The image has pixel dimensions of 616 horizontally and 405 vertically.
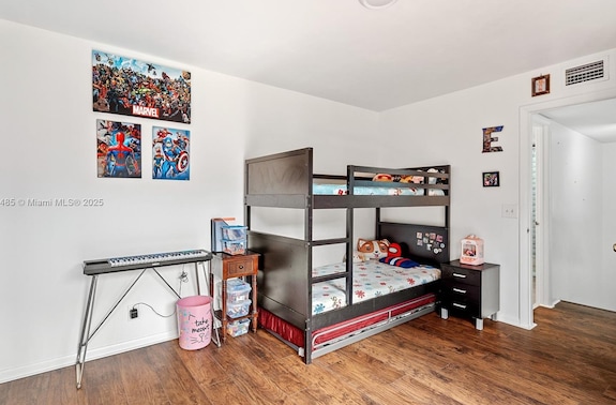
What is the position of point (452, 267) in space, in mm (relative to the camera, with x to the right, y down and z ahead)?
(1445, 647, 3264)

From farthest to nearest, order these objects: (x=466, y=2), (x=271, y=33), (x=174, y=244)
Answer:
(x=174, y=244), (x=271, y=33), (x=466, y=2)

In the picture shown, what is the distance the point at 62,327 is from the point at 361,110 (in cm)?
379

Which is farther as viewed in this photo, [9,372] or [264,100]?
[264,100]

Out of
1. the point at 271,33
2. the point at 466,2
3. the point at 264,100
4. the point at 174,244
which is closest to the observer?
the point at 466,2

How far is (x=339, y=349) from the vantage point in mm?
2654

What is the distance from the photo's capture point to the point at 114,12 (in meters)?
2.08

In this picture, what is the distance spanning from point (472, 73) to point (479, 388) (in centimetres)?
264

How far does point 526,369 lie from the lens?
2357mm

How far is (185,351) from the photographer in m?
2.61

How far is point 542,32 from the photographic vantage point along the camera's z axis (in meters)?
2.31

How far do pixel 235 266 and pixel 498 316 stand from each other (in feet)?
8.72

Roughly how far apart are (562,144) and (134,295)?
4.86 metres

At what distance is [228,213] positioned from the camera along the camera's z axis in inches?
125

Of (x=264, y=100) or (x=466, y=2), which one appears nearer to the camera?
(x=466, y=2)

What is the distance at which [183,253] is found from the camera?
8.98 ft

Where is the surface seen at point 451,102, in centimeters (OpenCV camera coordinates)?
(160, -111, 364)

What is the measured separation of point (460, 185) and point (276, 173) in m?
2.10

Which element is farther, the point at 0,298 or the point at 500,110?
the point at 500,110

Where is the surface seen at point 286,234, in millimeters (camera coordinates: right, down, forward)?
(-234, 346, 3586)

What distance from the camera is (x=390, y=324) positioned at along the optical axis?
10.0 feet

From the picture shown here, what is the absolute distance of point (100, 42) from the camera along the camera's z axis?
2499 mm

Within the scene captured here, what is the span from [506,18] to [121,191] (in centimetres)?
303
